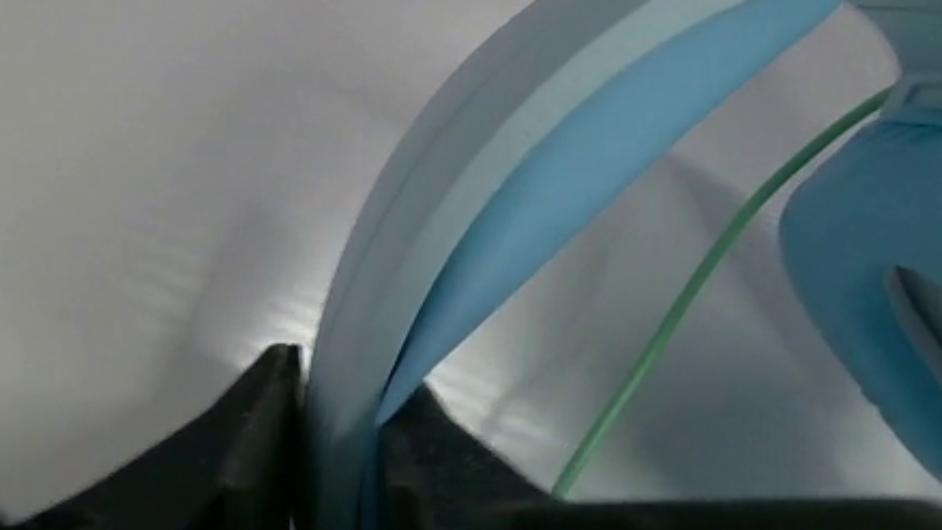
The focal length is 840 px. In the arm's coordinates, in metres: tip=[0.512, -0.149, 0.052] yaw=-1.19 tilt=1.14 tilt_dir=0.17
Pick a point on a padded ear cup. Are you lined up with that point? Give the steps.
Padded ear cup: pixel (932, 194)
Going straight down, the gripper lands at: (335, 363)
Gap right in the picture: about 0.101 m
Gap up in the picture: about 0.031 m
Picture right, in the arm's axes = (cos(yaw), sin(yaw)) = (cos(-1.19), sin(-1.19)) = (0.372, -0.928)
Picture up, in the arm's axes = (-sin(yaw), cos(yaw)) = (0.928, 0.372)
Move = gap right * picture right + gap up * picture up = 0.101 * (0.372, -0.928) + 0.031 * (0.928, 0.372) = (0.066, -0.082) m
New position = tip + move = (0.512, -0.149) + (0.066, -0.082) = (0.578, -0.231) m
Length of the move = sqrt(0.066^2 + (-0.082)^2) = 0.105 m
Lined up (within 0.02 m)? 0.105 >= 0.02, so no
